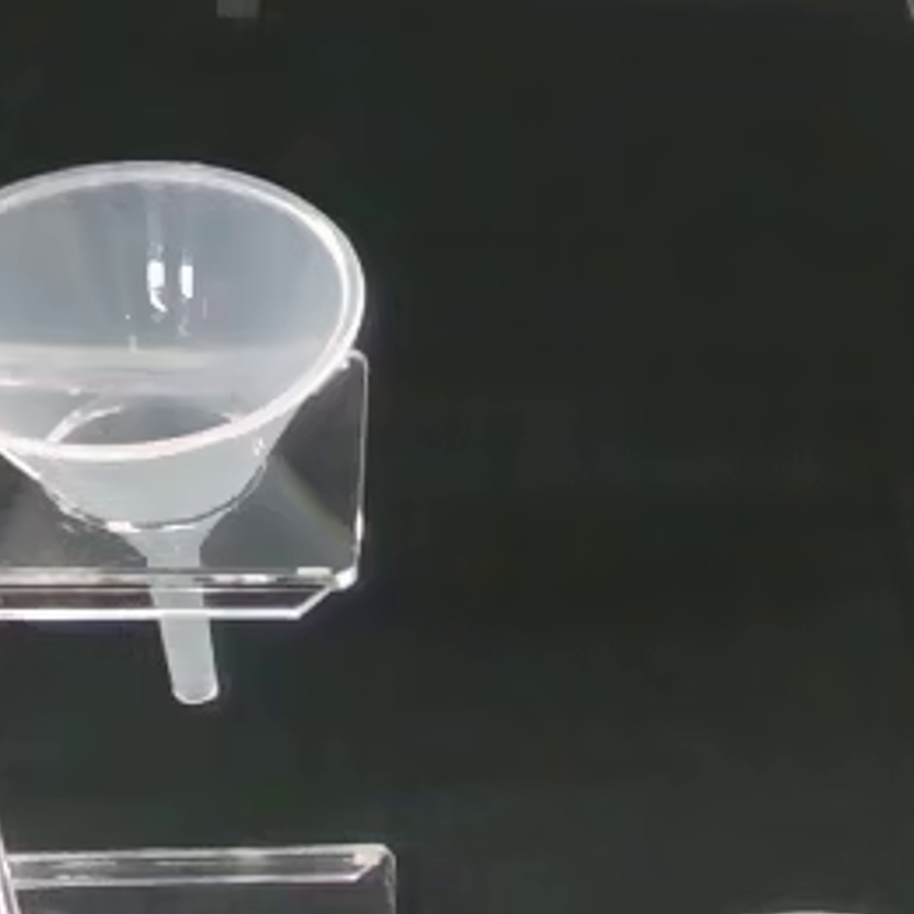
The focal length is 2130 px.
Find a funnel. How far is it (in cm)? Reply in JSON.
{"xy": [120, 323], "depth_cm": 43.7}
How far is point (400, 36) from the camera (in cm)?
92.3
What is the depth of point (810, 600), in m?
0.680
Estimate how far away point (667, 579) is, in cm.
68.4
